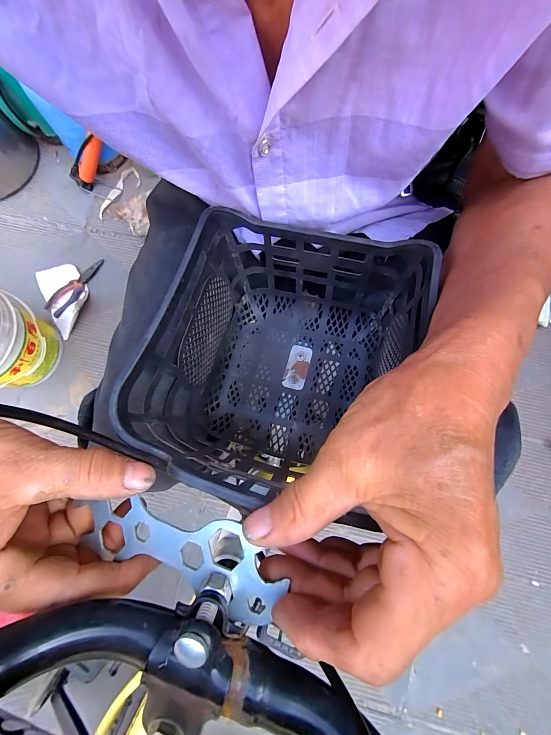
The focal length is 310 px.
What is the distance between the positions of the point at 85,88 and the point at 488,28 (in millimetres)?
225

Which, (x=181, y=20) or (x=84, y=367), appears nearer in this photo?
(x=181, y=20)

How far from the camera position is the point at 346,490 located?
117mm

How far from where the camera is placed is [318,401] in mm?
316

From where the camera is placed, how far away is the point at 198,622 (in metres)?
0.125

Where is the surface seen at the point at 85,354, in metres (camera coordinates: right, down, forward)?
(-0.469, -0.033, 0.763)

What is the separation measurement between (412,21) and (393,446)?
20.9cm

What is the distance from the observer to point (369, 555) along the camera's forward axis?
142 mm

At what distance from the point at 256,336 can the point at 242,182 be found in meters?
0.149

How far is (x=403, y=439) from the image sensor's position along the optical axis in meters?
0.111

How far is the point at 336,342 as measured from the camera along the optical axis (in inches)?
13.13

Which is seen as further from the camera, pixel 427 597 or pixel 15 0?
pixel 15 0

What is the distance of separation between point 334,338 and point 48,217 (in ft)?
3.038

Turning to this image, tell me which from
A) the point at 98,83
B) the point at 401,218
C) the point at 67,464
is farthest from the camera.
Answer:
the point at 401,218

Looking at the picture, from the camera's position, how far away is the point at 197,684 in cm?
11.9

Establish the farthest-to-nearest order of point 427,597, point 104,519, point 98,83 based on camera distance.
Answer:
point 98,83 > point 104,519 > point 427,597

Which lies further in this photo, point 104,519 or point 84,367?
point 84,367

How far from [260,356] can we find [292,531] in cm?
22.8

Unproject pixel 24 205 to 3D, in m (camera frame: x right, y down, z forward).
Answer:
(-0.682, -0.440, 0.840)

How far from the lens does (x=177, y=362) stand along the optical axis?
0.242m

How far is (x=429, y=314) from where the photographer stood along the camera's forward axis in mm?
201

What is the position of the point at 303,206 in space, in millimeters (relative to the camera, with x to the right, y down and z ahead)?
(23, -132, 254)

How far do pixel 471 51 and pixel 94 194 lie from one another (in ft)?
3.166
